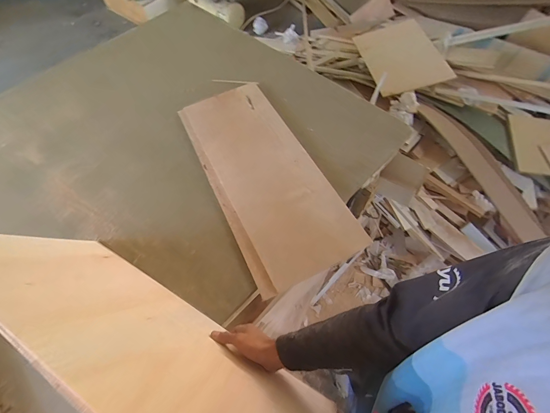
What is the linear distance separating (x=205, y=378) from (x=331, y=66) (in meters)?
1.636

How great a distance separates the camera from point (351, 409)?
1.801 ft

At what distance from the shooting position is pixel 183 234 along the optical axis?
0.758 metres

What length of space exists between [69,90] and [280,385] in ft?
4.152

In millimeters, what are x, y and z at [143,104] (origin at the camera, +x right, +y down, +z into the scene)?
(-460, -359, 1000)

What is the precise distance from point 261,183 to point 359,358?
1.607ft

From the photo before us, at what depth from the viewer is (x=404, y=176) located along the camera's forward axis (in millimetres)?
1102

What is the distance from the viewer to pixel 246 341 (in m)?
0.534

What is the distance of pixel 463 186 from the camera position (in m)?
1.288

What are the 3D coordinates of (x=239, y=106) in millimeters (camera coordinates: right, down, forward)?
(-118, -333, 951)

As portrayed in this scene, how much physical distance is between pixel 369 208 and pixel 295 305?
0.573 meters

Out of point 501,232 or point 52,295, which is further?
point 501,232

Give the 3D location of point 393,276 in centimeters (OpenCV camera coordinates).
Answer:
(57.3, 33.5, 137.2)

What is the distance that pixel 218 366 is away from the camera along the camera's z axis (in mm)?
487

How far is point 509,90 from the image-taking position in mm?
1304

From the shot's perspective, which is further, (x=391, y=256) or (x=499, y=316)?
(x=391, y=256)

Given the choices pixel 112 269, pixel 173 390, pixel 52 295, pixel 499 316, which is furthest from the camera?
pixel 112 269

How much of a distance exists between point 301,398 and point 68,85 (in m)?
1.347

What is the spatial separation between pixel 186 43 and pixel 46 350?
141.3cm

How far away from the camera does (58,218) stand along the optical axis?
79.3 cm

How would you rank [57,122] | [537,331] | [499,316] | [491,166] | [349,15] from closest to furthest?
[537,331]
[499,316]
[57,122]
[491,166]
[349,15]

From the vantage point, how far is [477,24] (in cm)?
166.9

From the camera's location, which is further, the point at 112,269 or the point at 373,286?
the point at 373,286
